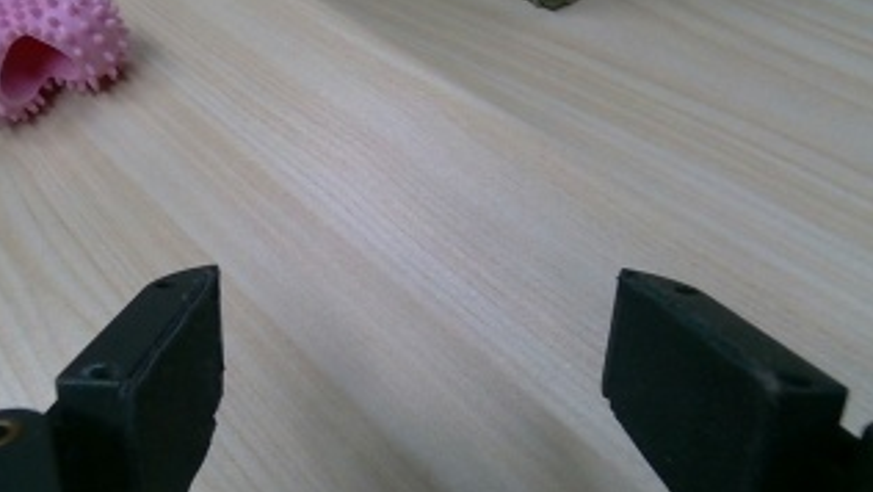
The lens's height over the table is 13 cm.
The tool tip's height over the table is 3 cm.
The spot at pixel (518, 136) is 0 cm above the table.
